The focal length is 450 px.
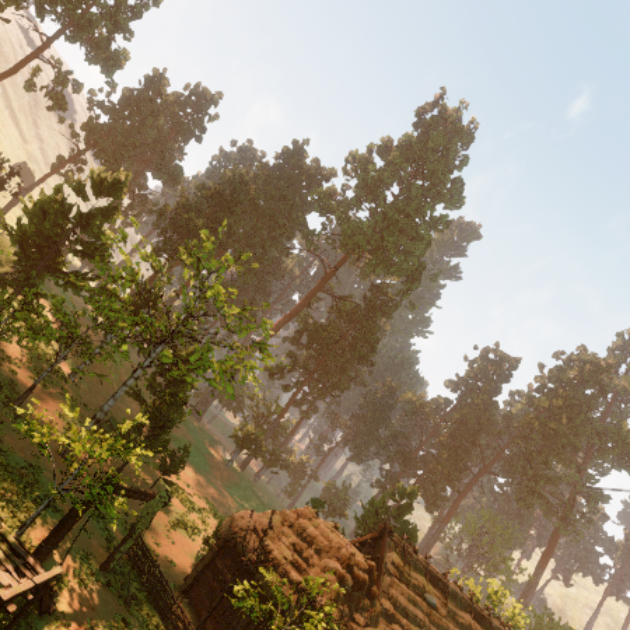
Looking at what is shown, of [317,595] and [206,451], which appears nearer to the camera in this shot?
[317,595]

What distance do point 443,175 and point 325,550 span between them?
51.6m

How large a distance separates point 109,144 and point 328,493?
54272 mm

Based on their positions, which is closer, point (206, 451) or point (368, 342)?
point (206, 451)

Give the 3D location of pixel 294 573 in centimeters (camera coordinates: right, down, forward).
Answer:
(-91, 1061, 1819)

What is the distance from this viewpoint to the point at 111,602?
597 inches

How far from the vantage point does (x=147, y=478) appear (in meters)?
29.4

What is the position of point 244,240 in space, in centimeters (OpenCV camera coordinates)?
(-999, -1030, 6114)

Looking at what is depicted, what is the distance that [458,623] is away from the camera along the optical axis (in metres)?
26.3

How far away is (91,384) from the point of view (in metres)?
38.2

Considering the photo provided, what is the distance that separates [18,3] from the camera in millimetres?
31375

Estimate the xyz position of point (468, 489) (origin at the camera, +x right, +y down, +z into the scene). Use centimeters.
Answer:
(2086, 2422, 6434)

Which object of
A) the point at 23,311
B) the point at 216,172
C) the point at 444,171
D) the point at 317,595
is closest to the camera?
the point at 317,595

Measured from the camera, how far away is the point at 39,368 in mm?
29257

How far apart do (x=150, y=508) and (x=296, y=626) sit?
663 cm

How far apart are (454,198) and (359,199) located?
12629 mm

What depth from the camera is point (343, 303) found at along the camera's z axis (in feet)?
197

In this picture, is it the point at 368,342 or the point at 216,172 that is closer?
the point at 368,342

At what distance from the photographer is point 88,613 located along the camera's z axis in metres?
13.8

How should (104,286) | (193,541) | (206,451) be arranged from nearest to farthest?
(193,541)
(104,286)
(206,451)

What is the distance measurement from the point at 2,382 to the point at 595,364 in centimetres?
7142

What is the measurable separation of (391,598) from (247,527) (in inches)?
368

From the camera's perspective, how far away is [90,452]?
40.5ft
